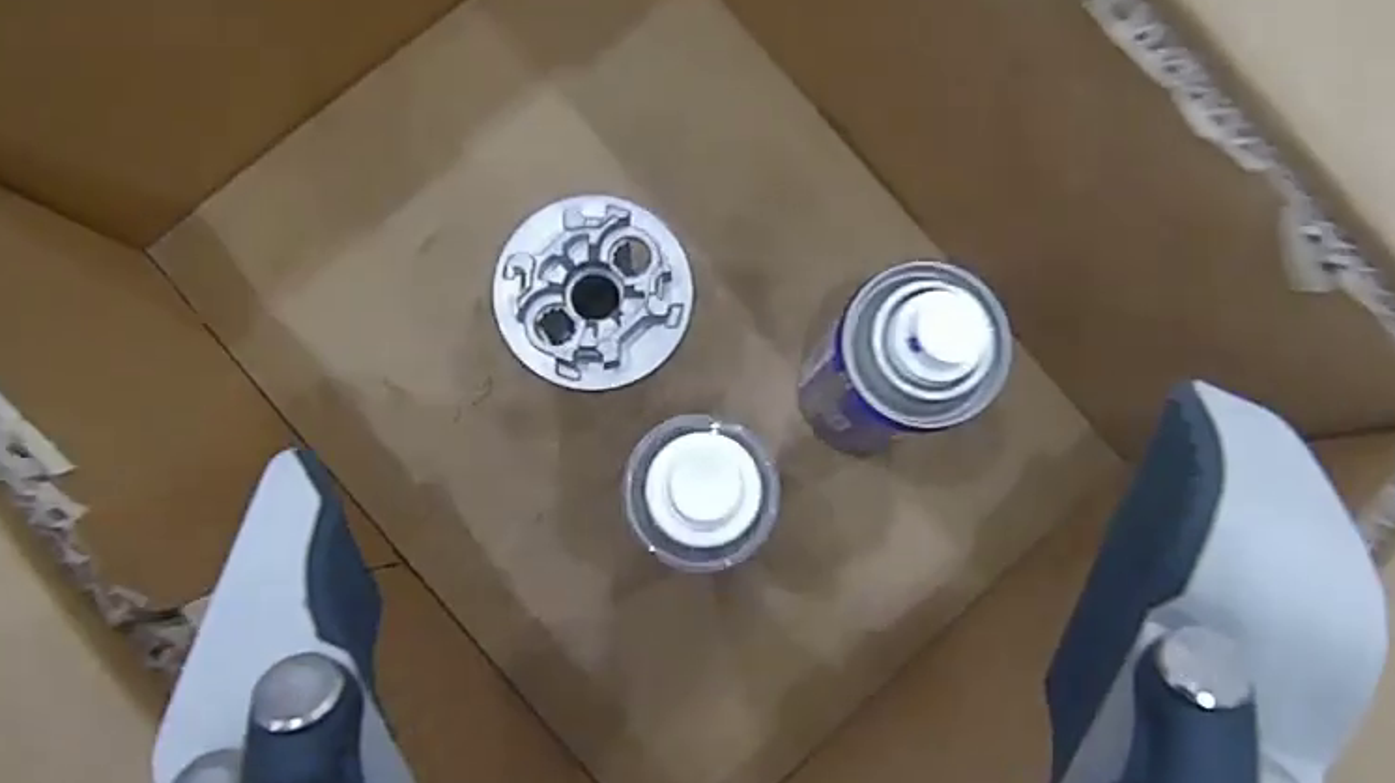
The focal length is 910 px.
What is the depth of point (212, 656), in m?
0.091
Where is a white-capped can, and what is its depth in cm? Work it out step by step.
Location: (702, 488)
Edge pixels: (623, 493), (778, 493)
Apparent size = 778 − 623 = 155 px
True size ≈ 3.9 cm
Depth = focal length × true size ÷ apparent size = 910 × 3.9 ÷ 155 = 22.9 cm
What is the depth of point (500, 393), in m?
0.310
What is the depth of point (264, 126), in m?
0.300
